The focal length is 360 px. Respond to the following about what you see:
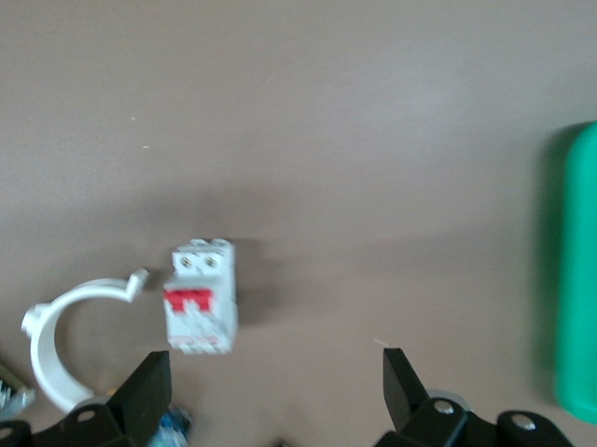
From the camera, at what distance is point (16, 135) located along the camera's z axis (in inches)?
11.14

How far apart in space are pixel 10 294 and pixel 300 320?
25.1 centimetres

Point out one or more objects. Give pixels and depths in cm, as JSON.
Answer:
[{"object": "breaker", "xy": [201, 298], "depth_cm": 24.3}]

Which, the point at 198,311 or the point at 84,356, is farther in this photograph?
the point at 84,356

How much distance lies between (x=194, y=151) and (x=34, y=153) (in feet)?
0.418

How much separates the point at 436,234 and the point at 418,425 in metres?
0.231

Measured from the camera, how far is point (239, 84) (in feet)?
0.920

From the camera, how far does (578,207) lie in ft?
0.912

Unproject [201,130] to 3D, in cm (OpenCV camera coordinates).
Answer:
(-7.9, -7.5, 28.6)

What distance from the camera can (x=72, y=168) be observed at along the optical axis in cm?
28.9

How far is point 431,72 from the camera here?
282mm

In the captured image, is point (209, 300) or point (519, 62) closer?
point (209, 300)

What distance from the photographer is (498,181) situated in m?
0.299

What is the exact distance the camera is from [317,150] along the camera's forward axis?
0.957ft

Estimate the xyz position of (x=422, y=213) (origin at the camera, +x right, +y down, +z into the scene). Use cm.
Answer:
(10.2, -0.9, 30.3)

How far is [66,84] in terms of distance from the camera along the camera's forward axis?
277mm

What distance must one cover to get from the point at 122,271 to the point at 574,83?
15.81 inches

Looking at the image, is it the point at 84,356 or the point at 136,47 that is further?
the point at 84,356
